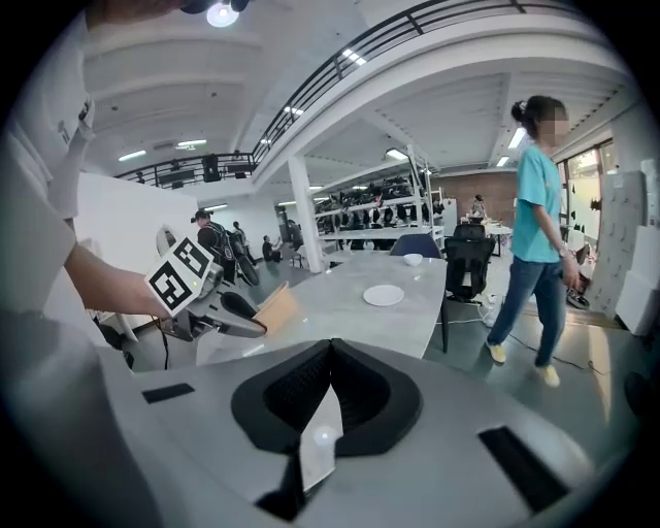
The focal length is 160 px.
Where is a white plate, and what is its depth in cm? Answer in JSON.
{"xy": [386, 294], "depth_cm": 58.6}
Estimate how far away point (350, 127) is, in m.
2.306
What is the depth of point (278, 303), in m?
0.255
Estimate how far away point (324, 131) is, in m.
1.964
